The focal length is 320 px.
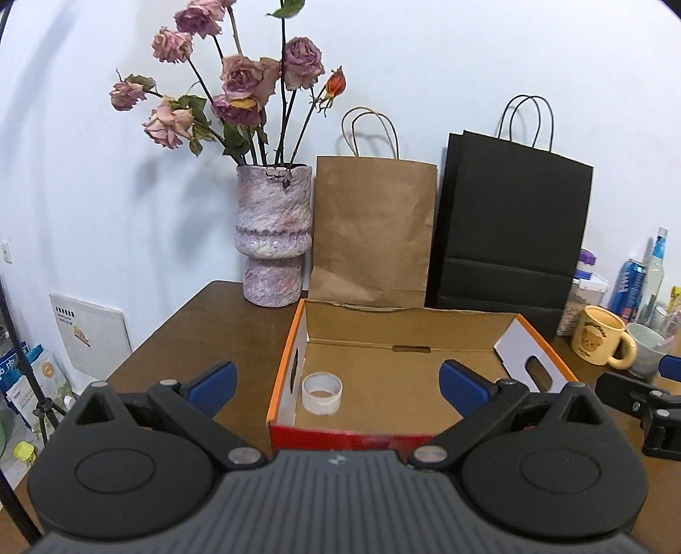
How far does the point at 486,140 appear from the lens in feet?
1.333

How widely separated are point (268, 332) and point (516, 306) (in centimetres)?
41.2

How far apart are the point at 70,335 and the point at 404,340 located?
1.131m

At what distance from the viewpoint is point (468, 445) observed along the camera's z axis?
0.062m

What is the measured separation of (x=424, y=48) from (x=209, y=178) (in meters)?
0.488

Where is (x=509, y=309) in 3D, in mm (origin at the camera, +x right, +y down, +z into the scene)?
(290, 42, 486)

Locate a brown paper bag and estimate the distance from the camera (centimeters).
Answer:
(375, 230), 51.7 centimeters

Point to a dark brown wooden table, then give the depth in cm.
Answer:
(221,337), 44.6 cm

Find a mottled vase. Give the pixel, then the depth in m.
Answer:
[275,237], 0.485 m

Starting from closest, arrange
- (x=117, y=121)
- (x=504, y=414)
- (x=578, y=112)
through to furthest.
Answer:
(x=504, y=414), (x=578, y=112), (x=117, y=121)

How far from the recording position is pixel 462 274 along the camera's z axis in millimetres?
479

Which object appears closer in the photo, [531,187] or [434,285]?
[531,187]

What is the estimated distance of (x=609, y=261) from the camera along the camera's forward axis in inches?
21.11

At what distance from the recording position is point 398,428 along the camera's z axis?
0.316 metres

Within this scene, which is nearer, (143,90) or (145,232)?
(143,90)

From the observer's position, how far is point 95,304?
0.761 metres

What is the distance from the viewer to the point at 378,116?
49.9 cm

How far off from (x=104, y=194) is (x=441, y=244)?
0.791 meters

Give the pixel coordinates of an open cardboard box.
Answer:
(426, 318)

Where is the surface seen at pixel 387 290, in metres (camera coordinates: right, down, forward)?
(0.083, 0.011, 0.536)

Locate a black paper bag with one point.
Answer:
(511, 226)

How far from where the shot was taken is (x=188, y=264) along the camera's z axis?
665 millimetres
